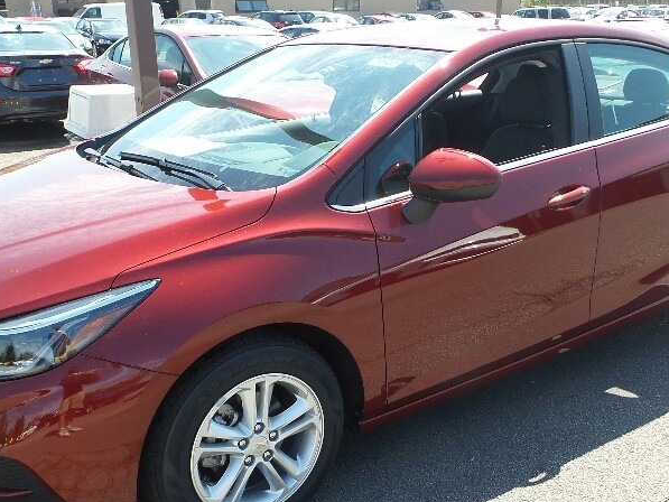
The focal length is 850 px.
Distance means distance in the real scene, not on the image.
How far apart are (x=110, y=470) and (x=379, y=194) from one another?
1.32m

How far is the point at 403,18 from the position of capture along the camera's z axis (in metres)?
41.9

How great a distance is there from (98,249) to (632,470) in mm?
2226

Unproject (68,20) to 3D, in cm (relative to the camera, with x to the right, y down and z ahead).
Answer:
(-901, -778, 2979)

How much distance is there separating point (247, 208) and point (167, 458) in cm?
85

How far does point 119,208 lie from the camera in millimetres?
2941

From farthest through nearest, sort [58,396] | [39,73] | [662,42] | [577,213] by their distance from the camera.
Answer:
[39,73] > [662,42] > [577,213] > [58,396]

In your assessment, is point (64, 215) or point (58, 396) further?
point (64, 215)

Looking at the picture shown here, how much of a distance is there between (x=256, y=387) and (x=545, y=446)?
143 centimetres

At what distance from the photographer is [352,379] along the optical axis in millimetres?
3076

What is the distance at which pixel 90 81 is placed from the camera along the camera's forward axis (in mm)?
11436

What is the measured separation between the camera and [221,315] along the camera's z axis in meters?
2.63

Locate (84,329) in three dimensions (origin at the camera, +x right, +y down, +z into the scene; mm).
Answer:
(-722, 230, 2475)

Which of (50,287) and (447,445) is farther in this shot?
(447,445)

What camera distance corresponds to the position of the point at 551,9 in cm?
4388

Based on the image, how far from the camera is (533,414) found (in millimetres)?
3826

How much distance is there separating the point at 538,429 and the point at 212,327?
175cm

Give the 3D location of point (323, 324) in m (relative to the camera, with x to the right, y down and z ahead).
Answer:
(-0.04, 0.25, 2.87)

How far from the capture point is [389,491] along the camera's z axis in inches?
126

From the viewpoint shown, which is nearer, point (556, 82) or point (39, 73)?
point (556, 82)

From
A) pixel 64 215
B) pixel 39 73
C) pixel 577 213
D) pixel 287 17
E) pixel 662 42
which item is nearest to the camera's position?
pixel 64 215

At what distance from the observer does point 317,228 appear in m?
2.91

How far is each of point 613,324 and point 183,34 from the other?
685 cm
